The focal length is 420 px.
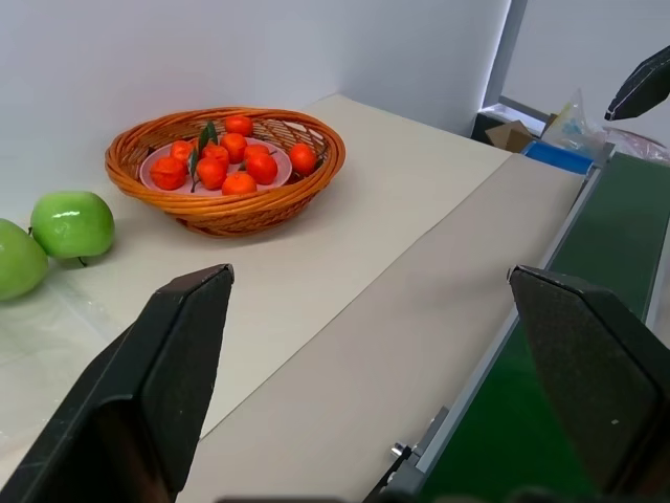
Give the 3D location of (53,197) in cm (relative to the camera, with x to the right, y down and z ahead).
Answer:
(-25.4, -5.1, 37.1)

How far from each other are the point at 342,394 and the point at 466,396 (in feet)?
0.326

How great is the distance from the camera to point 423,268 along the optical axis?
1.420 feet

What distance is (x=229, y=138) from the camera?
0.515 m

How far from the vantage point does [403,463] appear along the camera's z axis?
21.7cm

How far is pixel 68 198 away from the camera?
0.373m

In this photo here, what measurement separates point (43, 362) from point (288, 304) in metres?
0.198

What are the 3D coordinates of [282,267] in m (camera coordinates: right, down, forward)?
(-0.053, 0.014, 0.420)

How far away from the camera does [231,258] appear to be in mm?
426

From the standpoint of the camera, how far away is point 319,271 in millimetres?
419

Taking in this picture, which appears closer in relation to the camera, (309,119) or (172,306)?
(172,306)

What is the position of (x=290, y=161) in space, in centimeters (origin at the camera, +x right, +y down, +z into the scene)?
(-5.3, -11.1, 50.1)

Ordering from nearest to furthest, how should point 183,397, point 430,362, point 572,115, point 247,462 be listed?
point 183,397
point 247,462
point 430,362
point 572,115

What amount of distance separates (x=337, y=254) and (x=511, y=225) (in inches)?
8.70

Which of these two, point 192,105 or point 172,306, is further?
point 192,105

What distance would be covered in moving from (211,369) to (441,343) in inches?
11.77

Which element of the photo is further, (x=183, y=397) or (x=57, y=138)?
(x=57, y=138)

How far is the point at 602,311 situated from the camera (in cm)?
7.3

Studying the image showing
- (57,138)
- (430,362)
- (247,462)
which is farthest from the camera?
(57,138)

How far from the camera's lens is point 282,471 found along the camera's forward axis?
267 millimetres

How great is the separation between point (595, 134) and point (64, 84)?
3.957 feet

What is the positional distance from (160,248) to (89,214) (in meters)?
0.076

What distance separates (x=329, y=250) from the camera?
17.57 inches
